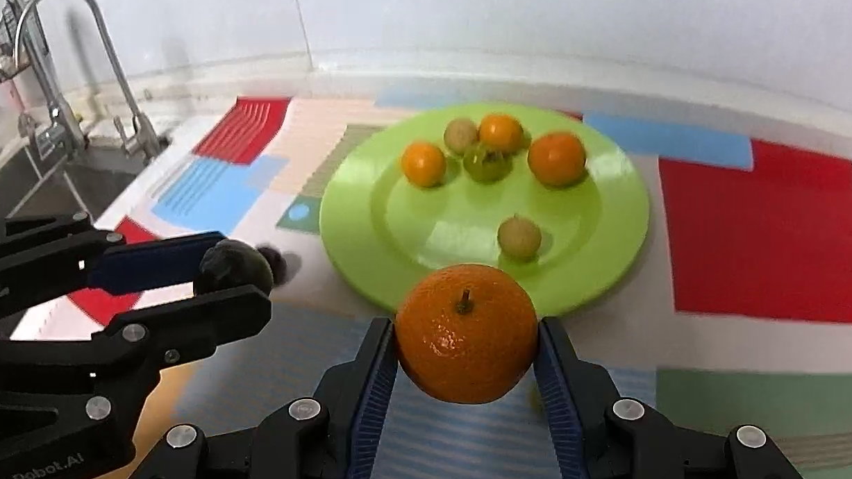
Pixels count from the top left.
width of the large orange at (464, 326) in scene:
38 mm
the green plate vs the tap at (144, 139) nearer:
the green plate
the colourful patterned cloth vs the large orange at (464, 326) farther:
the colourful patterned cloth
